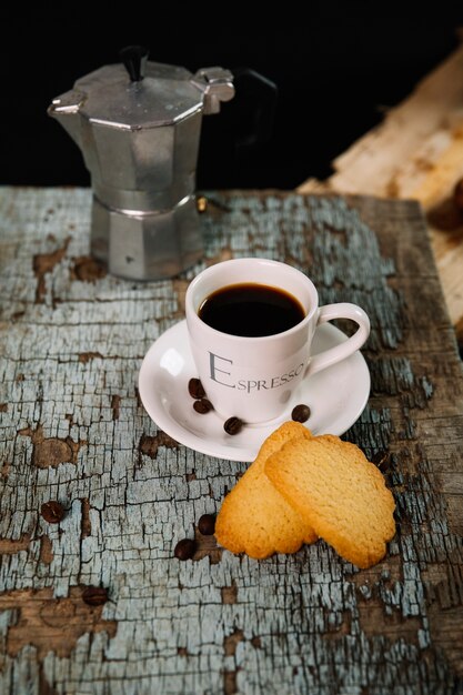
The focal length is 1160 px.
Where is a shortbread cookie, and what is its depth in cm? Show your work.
Pixel: (263, 507)
Edge pixels: (251, 556), (285, 422)
Size in pixels = √((285 - 251)² + (556 - 422)²) = 138 px
Physical size ≈ 6.8 cm
Distance from the camera = focal length · physical size / size in pixels = 1160 · 6.8 / 138 = 57.2 cm
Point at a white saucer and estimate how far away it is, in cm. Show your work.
Pixel: (208, 430)
Edge pixels: (141, 399), (368, 394)
Size in pixels = √((368 - 141)² + (399 - 394)²) = 227 px
Physical size ≈ 12.3 cm
Distance from the camera = focal length · physical size / size in pixels = 1160 · 12.3 / 227 = 62.9 cm
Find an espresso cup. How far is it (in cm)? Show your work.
Pixel: (261, 358)
Edge pixels: (199, 375), (354, 304)
Size in pixels = √((354 - 199)² + (375 - 304)²) = 170 px
Physical size ≈ 9.0 cm
Distance from the camera = focal length · physical size / size in pixels = 1160 · 9.0 / 170 = 61.4 cm
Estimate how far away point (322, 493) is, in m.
0.566
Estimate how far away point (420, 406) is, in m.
0.656
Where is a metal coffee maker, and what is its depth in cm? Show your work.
Pixel: (143, 158)
Edge pixels: (139, 47), (146, 278)
Size in pixels = √((146 - 139)² + (278 - 47)²) = 231 px
Physical size ≈ 13.6 cm
Distance from the camera = focal length · physical size / size in pixels = 1160 · 13.6 / 231 = 68.3 cm
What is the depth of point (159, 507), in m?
0.601
